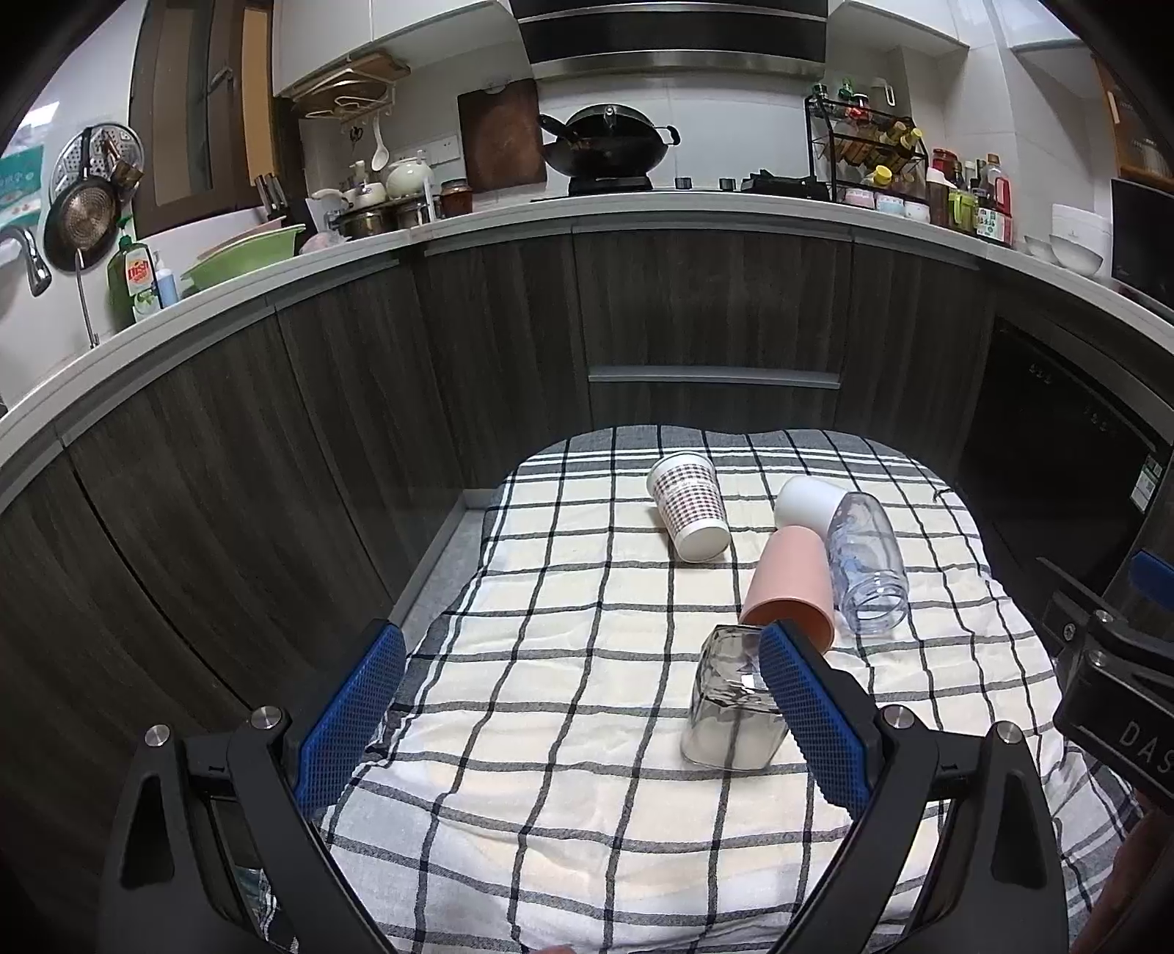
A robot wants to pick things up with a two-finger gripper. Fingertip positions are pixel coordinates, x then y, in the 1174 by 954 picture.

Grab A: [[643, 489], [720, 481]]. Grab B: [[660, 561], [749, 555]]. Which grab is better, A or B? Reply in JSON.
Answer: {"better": "A", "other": "slips"}

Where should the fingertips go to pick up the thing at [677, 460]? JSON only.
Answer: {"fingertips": [[652, 511], [729, 503]]}

